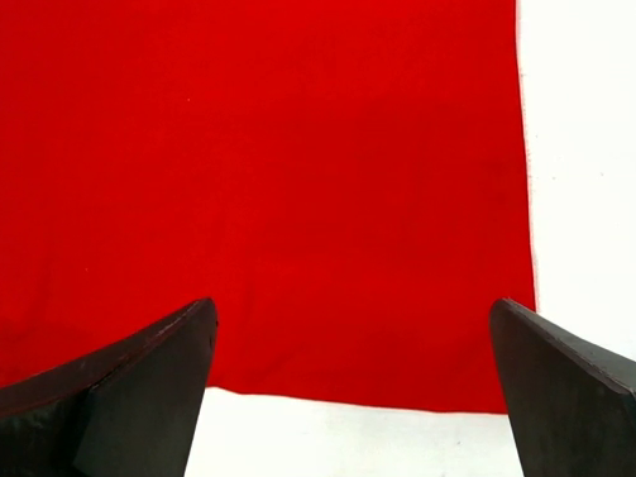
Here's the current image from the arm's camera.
What's the 3D distance the spot at (320, 19) to the spot at (486, 49) (millimetres)?
109 millimeters
What distance is there between the spot at (146, 473) and the spot at (372, 401) (millimetres)?
245 millimeters
What distance separates the spot at (374, 60) from the camera (millimetres)?
321 millimeters
